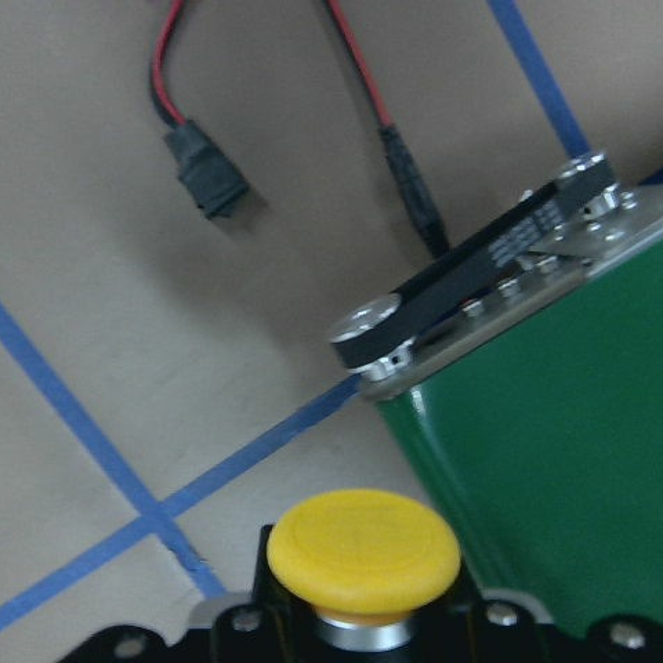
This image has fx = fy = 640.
gripper opening for the yellow button - 1.6 inches
measured depth of the yellow button - 5.2 inches
